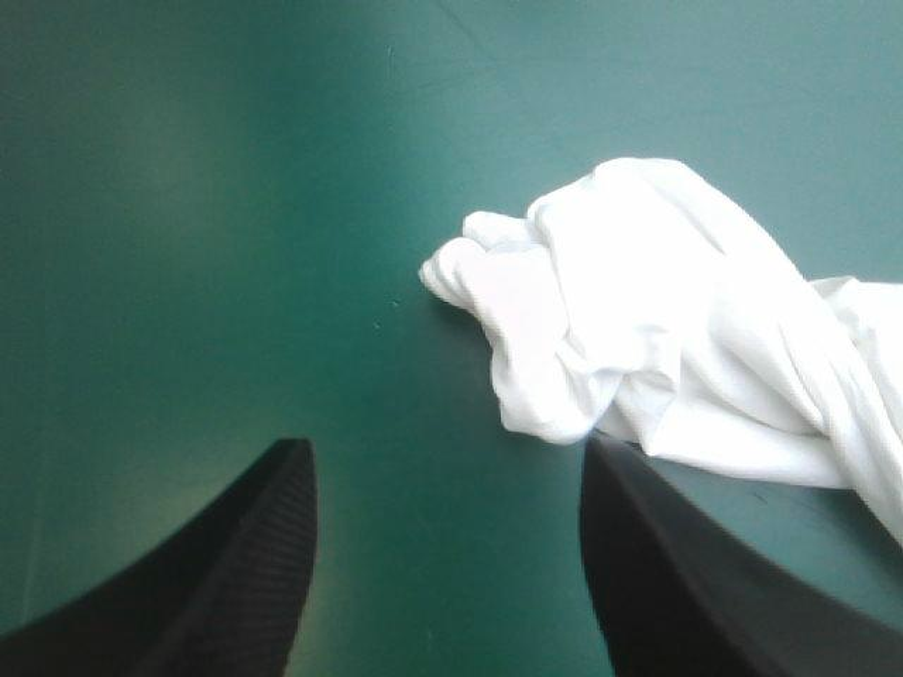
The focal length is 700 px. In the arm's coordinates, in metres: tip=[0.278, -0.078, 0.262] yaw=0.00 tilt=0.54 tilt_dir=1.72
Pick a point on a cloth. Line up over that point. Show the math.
Cloth: at (651, 366)
Spot straight below the gripper: (491, 449)
Gap right in the image ≈ 0.066 m
Gap up in the image ≈ 0.032 m
Image right, in the arm's axes = (cos(yaw), sin(yaw)) = (cos(0.00), sin(0.00)) = (1.000, 0.000)
Image up, in the arm's axes = (-sin(yaw), cos(yaw)) = (0.000, 1.000)
Move = gap right × image right + gap up × image up = 0.066 × (1.000, 0.000) + 0.032 × (0.000, 1.000) = (0.066, 0.032) m
Goal = tip + move = (0.278, -0.078) + (0.066, 0.032) = (0.344, -0.046) m
Distance to move = √(0.066² + 0.032²) = 0.073 m
Already lined up (within 0.02 m)? 0.073 ≥ 0.02, so no
